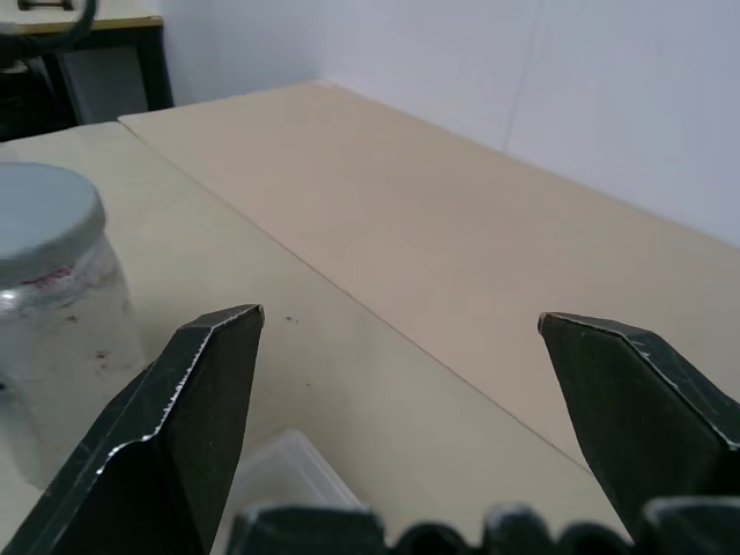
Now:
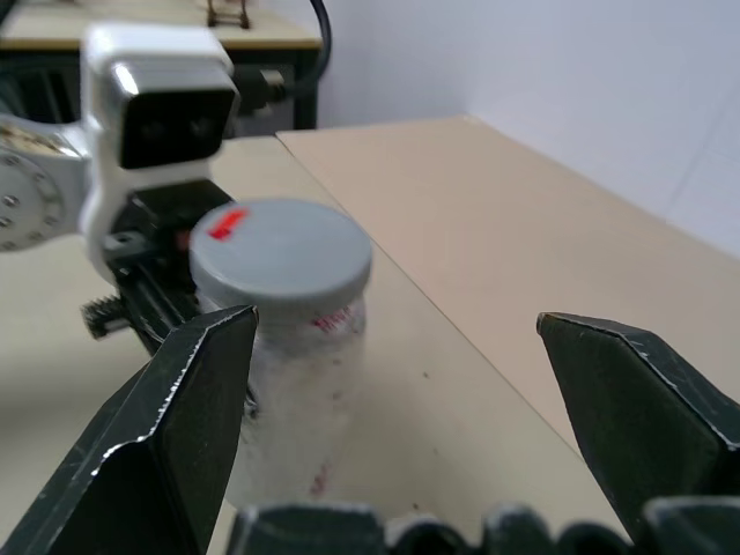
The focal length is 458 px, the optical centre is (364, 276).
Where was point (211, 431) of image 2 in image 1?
on the gripper
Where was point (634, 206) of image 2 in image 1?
[479, 144]
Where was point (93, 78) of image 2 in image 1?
out of view
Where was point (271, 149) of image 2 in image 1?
[115, 135]
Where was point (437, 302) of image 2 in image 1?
[302, 257]
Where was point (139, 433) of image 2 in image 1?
on the gripper
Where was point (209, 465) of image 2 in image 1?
on the gripper
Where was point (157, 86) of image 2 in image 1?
out of view
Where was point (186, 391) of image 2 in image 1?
on the gripper
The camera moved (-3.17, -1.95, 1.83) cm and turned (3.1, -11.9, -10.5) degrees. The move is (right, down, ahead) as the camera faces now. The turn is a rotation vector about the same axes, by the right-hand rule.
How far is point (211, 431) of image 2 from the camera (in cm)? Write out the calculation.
Same point in image 1: it moves with the camera, so can't triangulate
Estimated depth ≈ 7.4 cm
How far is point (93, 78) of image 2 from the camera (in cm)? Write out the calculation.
Same point in image 1: out of view, so can't triangulate
Estimated depth ≈ 14.8 cm
